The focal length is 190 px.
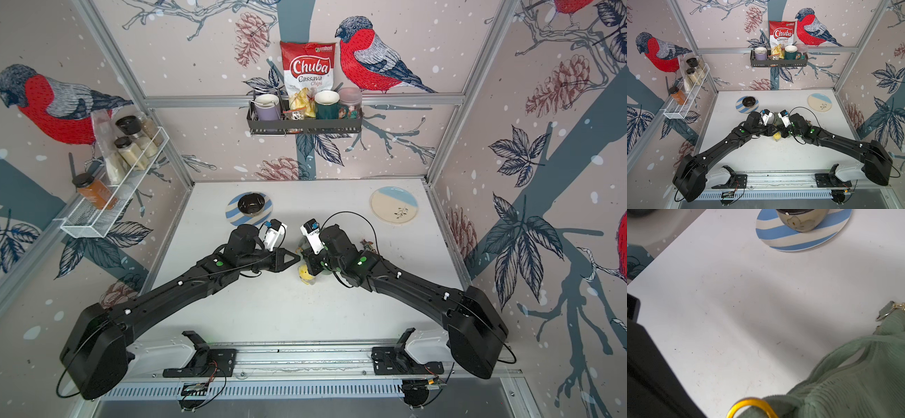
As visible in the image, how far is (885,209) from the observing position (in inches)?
14.98

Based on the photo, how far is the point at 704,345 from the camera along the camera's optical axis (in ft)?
1.13

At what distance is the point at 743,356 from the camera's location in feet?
1.02

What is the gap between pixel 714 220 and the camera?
0.54m

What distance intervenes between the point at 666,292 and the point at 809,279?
32.5 cm

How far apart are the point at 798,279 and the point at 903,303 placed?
0.17 metres

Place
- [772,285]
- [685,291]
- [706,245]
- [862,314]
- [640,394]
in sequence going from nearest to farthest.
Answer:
[640,394]
[862,314]
[772,285]
[685,291]
[706,245]

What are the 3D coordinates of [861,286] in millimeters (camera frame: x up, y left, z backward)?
(38, -154, -311)

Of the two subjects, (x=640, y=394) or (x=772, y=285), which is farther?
(x=772, y=285)

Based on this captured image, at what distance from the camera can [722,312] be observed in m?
0.37

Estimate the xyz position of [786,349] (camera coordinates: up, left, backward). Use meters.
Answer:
(-0.054, -0.033, -0.294)

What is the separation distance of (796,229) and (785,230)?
0.04 meters

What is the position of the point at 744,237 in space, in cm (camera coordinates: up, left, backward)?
(16.0, 4.9, -46.6)

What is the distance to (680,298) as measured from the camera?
42.7 centimetres

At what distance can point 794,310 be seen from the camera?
1.066 ft

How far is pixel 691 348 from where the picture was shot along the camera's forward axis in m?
0.35

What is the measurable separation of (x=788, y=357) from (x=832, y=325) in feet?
0.27

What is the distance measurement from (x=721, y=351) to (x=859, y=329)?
8.79 inches

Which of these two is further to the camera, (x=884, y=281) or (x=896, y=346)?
(x=884, y=281)

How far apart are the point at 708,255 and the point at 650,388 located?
0.43 meters

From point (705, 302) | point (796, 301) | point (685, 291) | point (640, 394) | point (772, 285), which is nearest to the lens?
point (640, 394)

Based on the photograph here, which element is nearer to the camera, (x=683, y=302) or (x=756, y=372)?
(x=756, y=372)

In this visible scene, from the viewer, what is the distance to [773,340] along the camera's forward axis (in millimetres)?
308
